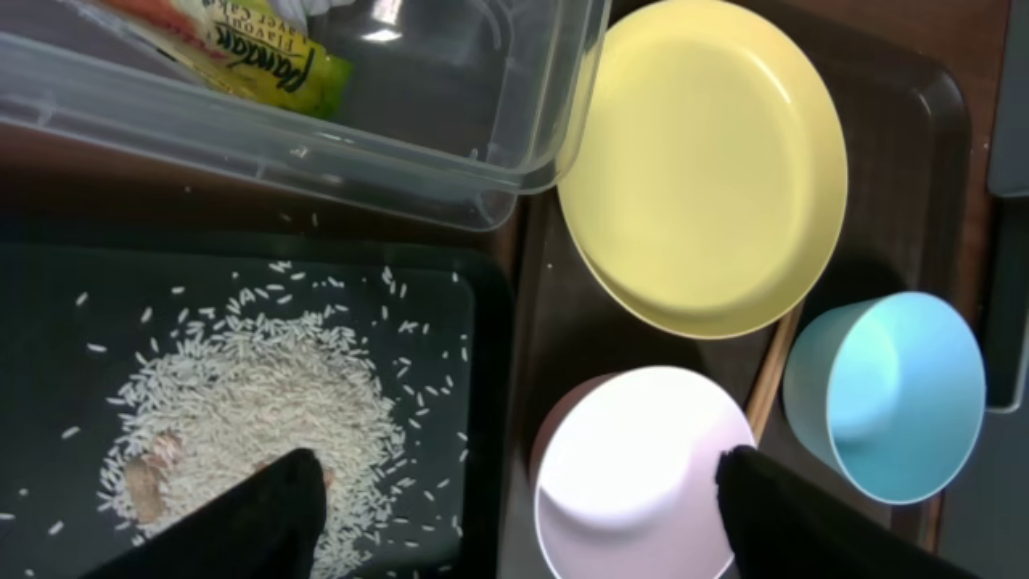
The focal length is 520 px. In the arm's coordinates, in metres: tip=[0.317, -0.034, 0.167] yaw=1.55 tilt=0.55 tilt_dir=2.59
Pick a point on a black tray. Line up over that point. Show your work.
Black tray: at (122, 264)
Spot straight below the gripper: (413, 361)
Gap right in the picture ≈ -0.125 m
Gap up in the picture ≈ 0.044 m
Picture right, in the arm's axes = (cos(yaw), sin(yaw)) = (cos(1.55), sin(1.55)) = (0.021, 1.000)
Picture up, in the arm's axes = (-sin(yaw), cos(yaw)) = (-1.000, 0.021)
Move = gap right × picture right + gap up × picture up = -0.125 × (0.021, 1.000) + 0.044 × (-1.000, 0.021) = (-0.047, -0.124) m
Goal = tip + move = (0.317, -0.034) + (-0.047, -0.124) = (0.270, -0.158) m
Length of the move = √((-0.047)² + (-0.124)²) = 0.133 m
Already lined up (within 0.02 m)? 0.133 ≥ 0.02, so no
